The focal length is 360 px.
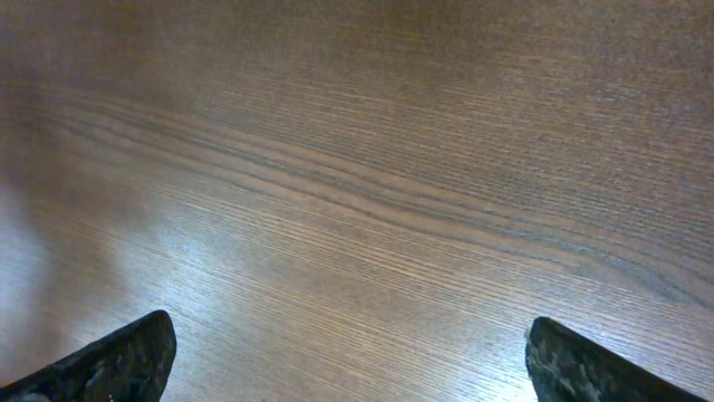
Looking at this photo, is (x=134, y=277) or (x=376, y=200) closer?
(x=376, y=200)

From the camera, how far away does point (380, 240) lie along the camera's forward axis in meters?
0.221

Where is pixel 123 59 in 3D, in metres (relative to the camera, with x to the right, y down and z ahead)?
(-0.170, -0.104, 0.264)

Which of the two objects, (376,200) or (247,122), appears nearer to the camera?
(376,200)

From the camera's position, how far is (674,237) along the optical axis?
0.177 meters

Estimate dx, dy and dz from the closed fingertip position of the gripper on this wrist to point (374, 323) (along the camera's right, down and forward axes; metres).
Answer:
(0.013, 0.042, 0.134)

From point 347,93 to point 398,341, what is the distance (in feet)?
0.509

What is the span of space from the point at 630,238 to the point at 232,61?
0.253 meters

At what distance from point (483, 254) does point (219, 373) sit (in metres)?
0.211

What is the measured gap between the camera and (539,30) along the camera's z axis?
0.185 metres

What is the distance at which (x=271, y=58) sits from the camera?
230 mm

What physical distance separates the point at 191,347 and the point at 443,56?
26.9 centimetres

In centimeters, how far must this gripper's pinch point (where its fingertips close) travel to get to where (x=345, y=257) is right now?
13.5

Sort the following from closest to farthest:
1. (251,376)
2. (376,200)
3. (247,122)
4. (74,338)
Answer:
(376,200), (247,122), (251,376), (74,338)

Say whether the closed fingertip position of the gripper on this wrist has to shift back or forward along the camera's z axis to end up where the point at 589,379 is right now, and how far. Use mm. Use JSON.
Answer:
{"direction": "back", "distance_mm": 23}

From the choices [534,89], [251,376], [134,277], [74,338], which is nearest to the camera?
[534,89]

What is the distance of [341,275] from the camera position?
0.759 ft

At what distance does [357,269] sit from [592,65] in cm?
16.9

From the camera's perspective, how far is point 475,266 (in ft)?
0.678

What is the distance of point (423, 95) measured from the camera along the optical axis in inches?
8.07

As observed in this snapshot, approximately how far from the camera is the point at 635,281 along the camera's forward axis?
18.4cm

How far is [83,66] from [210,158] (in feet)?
0.439

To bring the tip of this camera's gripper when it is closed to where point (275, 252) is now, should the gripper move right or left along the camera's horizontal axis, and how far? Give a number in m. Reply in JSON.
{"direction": "left", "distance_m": 0.053}

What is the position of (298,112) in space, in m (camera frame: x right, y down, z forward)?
(-0.035, -0.056, 0.228)

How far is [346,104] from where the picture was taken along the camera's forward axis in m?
0.218

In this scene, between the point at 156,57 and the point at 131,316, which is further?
the point at 131,316

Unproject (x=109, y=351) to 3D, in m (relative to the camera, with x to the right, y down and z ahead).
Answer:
(-0.047, 0.029, 0.070)
